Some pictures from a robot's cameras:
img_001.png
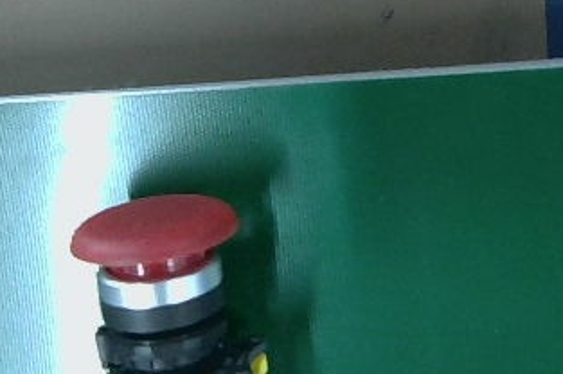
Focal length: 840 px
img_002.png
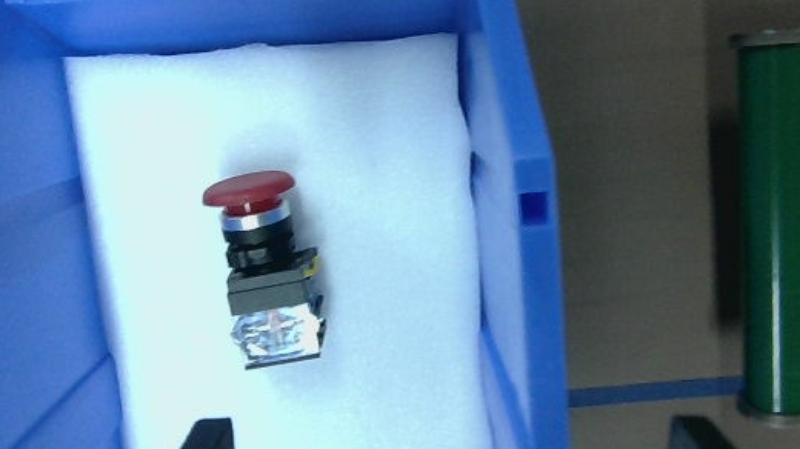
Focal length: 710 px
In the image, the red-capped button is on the left.
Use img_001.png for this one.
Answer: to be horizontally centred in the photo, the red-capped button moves right.
